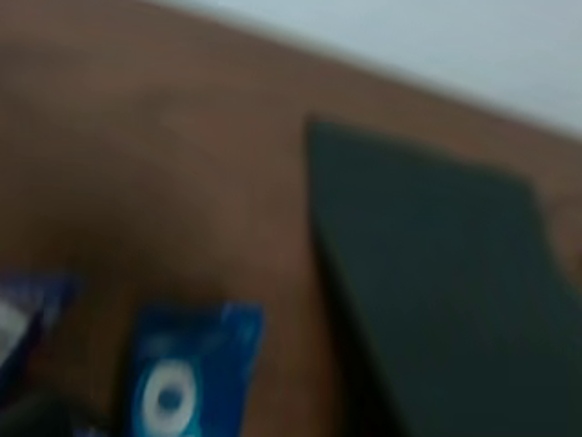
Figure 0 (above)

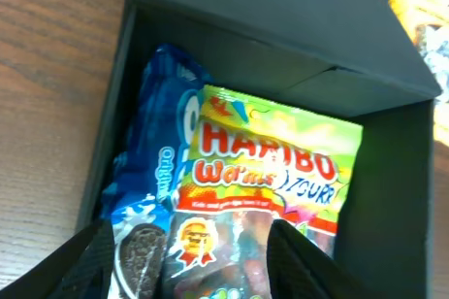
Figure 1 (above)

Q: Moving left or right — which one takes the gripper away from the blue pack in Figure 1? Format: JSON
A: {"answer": "right"}
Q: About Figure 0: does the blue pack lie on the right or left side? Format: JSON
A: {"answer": "left"}
